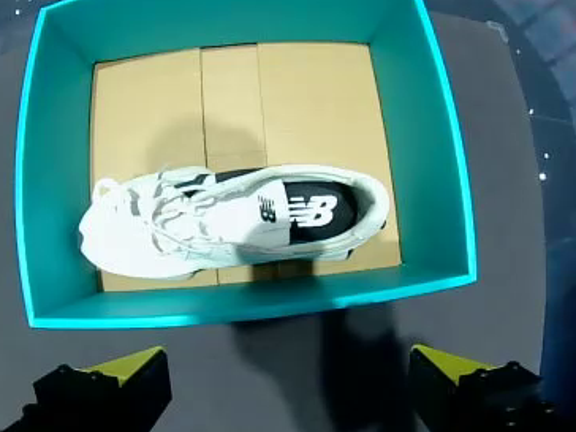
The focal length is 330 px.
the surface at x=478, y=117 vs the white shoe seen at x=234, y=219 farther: surface at x=478, y=117
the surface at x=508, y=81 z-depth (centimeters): 42.7
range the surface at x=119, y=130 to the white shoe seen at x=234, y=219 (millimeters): 204
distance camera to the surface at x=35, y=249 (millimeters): 221
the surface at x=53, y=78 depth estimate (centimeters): 25.3
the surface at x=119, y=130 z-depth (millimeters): 350
